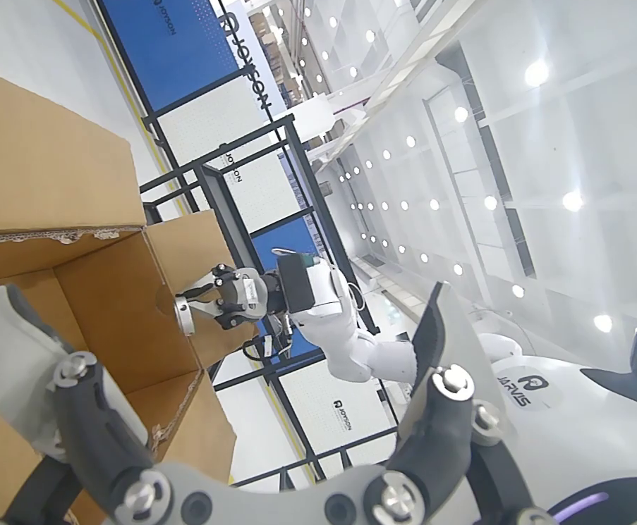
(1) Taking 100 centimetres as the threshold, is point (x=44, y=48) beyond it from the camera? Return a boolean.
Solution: True
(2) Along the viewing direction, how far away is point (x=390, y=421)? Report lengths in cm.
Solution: 365.2 centimetres.
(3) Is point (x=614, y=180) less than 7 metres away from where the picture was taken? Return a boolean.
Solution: True
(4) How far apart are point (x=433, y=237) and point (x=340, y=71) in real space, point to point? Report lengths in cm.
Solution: 341.2 centimetres.
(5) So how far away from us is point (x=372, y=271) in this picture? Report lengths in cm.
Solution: 646.4 centimetres.
